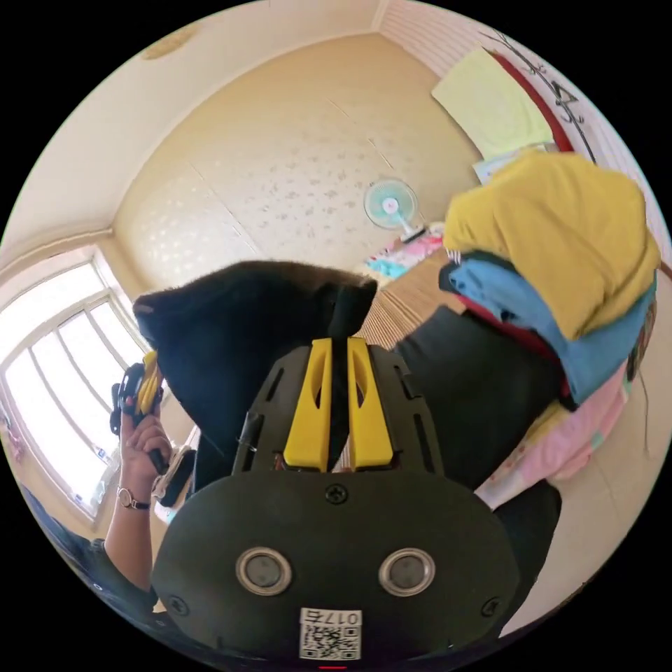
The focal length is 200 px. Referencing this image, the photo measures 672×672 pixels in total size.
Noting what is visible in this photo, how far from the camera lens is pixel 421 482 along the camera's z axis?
0.148 ft

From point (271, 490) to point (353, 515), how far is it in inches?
0.92

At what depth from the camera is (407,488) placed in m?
0.044

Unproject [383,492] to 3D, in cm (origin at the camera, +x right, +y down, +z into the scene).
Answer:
(1.4, 4.1, 4.4)

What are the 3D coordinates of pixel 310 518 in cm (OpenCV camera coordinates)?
(-0.6, 4.5, 3.9)

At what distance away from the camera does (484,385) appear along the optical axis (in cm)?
27.2

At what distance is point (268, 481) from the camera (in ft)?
0.152

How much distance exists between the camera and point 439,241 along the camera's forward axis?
94.2 cm

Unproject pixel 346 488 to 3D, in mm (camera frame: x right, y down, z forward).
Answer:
(4, 40, 46)

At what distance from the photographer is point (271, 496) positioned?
4.3 cm

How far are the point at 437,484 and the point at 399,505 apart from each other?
0.044ft

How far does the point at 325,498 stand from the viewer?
0.043 metres

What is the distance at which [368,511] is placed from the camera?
0.040 m

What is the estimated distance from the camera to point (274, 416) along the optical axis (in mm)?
71
